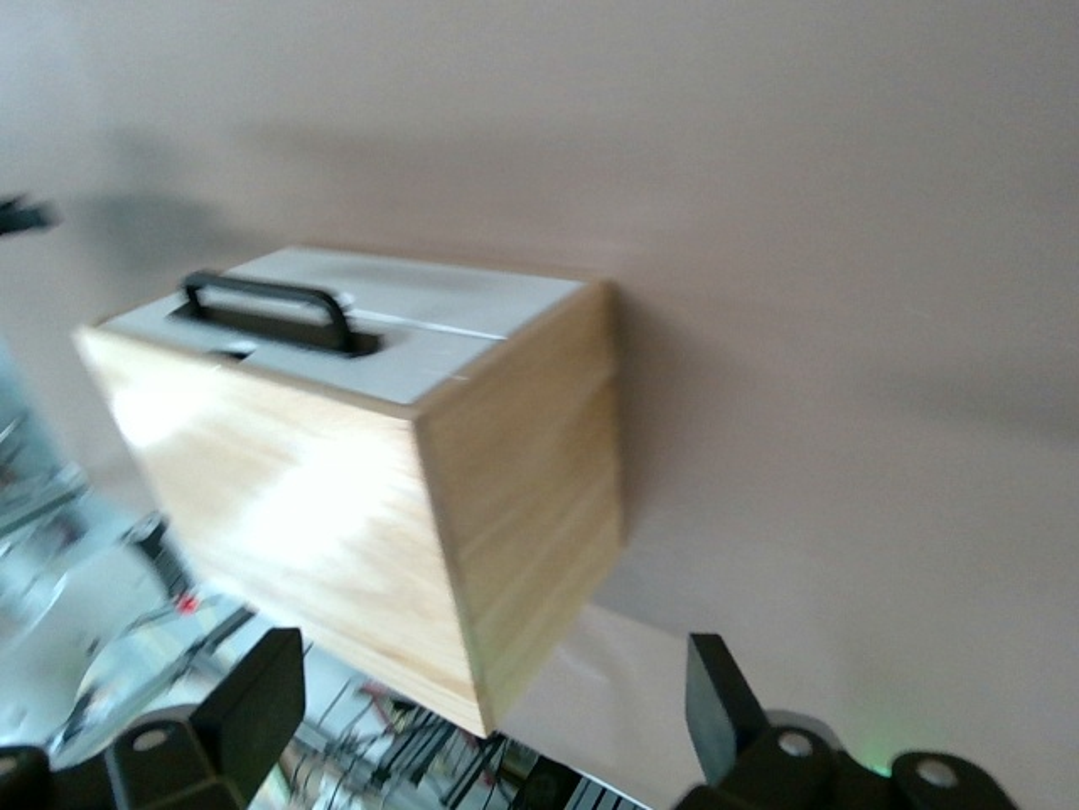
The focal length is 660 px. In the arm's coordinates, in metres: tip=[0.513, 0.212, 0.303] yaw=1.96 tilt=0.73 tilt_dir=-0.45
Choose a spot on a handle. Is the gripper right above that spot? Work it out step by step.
Handle: pixel (334, 336)
Where the gripper would land: (808, 267)
Gap right in the image ≈ -0.231 m
Gap up in the image ≈ -0.039 m
Image right, in the arm's axes = (cos(yaw), sin(yaw)) = (cos(1.96), sin(1.96)) = (-0.379, 0.925)
Image up, in the arm's axes = (-sin(yaw), cos(yaw)) = (-0.925, -0.379)
Move = gap right × image right + gap up × image up = -0.231 × (-0.379, 0.925) + (-0.039) × (-0.925, -0.379) = (0.124, -0.199) m
Goal = tip + move = (0.513, 0.212) + (0.124, -0.199) = (0.637, 0.013) m
Length of the move = √(0.124² + (-0.199)²) = 0.234 m
Lined up (within 0.02 m)? 0.234 ≥ 0.02, so no
